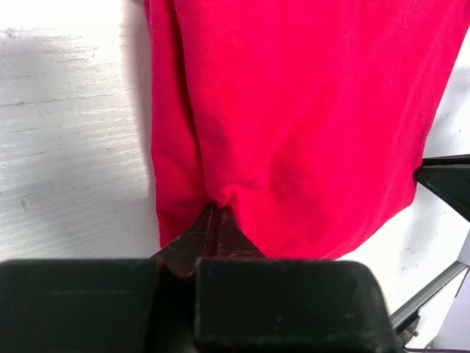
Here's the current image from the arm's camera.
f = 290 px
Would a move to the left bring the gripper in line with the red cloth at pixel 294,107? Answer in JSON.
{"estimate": false}

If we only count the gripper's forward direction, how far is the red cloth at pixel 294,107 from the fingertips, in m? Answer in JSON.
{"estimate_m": 0.042}

